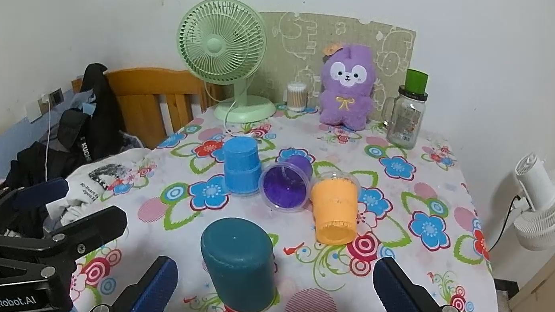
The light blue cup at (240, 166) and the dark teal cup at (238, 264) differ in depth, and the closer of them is the dark teal cup.
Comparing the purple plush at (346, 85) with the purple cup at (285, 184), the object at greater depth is the purple plush.
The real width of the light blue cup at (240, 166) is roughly 2.3 in.
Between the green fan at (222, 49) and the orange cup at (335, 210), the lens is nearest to the orange cup.
